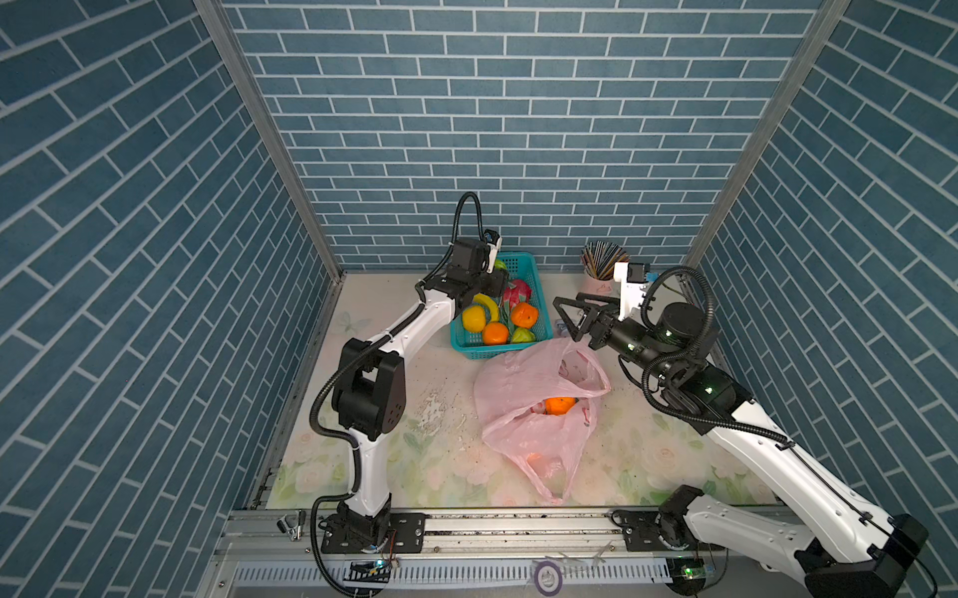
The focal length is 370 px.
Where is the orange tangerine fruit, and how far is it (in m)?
(495, 333), 1.036 m
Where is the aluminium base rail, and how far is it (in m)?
(549, 542), 0.747 m
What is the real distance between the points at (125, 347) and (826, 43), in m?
1.38
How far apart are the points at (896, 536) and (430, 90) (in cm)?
102.9
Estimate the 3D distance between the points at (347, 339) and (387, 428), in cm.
59.7
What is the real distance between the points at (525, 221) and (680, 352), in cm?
72.1
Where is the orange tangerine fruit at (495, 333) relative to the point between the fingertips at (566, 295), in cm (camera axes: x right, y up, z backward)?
-12.7, -9.8, -39.6
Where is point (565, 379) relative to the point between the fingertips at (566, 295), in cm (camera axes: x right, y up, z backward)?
1.5, -16.6, -9.7
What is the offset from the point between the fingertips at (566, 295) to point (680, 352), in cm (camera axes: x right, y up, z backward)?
12.3, -8.0, 15.0
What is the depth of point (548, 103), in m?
0.85
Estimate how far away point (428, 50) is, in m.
0.77
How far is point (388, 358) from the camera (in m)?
0.52
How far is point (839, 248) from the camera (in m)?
0.71
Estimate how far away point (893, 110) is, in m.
0.62
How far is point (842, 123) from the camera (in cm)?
70.6
